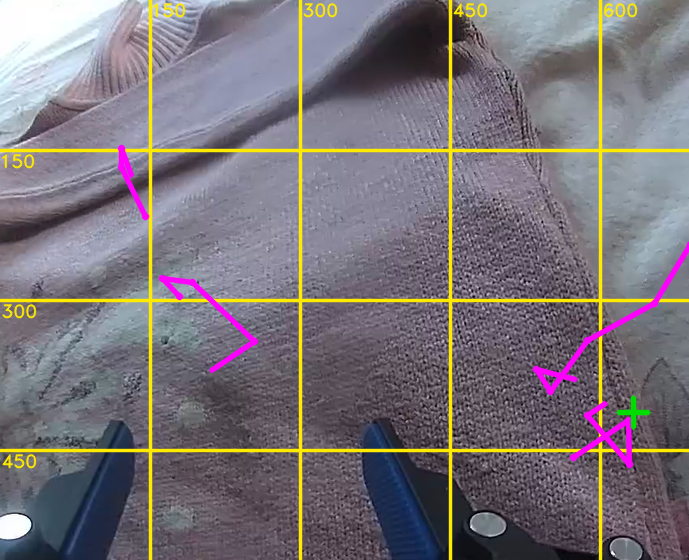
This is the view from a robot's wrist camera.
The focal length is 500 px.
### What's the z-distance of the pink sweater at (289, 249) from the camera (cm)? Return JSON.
{"value_cm": 20.6}

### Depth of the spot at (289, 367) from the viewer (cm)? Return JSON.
{"value_cm": 18.0}

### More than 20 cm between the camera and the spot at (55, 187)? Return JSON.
{"value": true}

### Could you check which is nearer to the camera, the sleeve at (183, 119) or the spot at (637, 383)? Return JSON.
{"value": "spot at (637, 383)"}

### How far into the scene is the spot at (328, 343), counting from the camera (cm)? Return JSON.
{"value_cm": 17.8}

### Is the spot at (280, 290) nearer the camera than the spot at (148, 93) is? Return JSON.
{"value": true}

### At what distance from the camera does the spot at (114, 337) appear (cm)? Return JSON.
{"value_cm": 22.0}

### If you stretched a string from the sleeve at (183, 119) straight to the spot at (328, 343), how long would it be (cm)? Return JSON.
{"value_cm": 20.9}

